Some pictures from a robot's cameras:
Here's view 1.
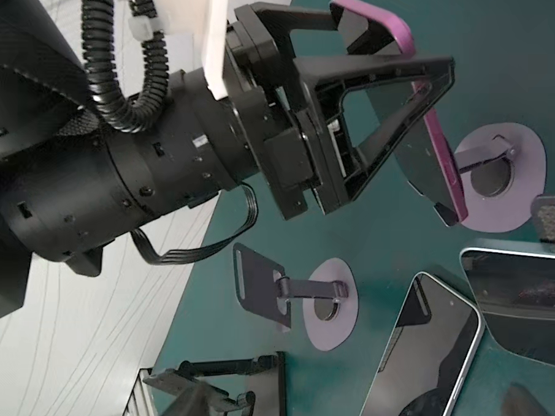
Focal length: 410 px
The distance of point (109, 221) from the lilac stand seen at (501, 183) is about 26.0 cm.
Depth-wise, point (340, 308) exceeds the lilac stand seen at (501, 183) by 12.9 cm.
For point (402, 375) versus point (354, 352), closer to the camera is point (402, 375).
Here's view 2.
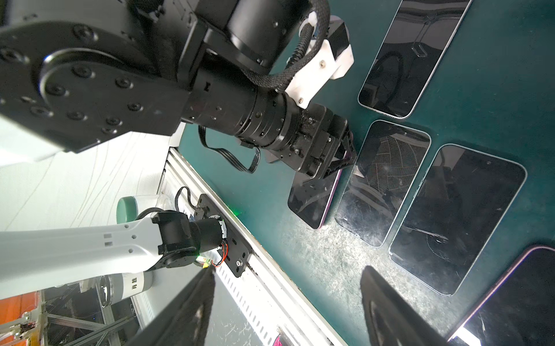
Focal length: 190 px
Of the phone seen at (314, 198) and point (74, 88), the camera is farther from the phone seen at (314, 198).
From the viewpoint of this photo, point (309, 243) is 31.3 cm away.
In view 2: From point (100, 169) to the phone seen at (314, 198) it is 56.2 cm.
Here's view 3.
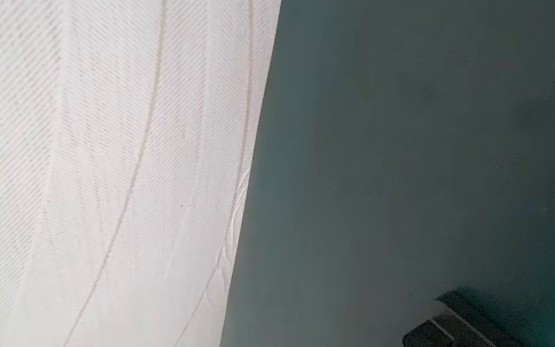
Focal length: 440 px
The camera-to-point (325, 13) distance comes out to 21.8 cm.
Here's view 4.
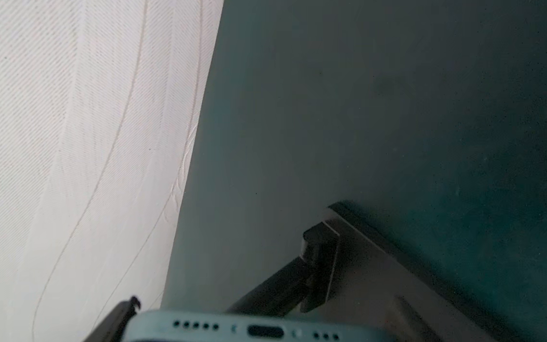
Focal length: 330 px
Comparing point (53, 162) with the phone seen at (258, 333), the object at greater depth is point (53, 162).
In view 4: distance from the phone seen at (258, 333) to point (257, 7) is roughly 19.7 cm
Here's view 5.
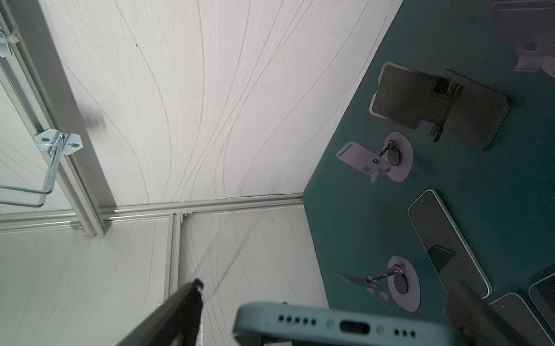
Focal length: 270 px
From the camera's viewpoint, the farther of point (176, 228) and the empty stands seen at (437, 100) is point (176, 228).
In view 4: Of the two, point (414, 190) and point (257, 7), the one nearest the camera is point (414, 190).
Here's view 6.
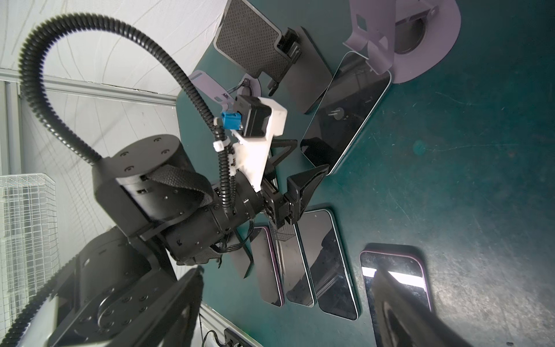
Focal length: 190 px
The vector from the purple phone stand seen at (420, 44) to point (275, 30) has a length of 15.6 cm.
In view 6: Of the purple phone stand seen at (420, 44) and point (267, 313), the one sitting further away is point (267, 313).
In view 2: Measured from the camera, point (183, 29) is 11.0 cm away.
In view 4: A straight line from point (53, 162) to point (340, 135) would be 26.3 cm long.
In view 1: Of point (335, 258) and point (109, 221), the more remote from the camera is point (335, 258).
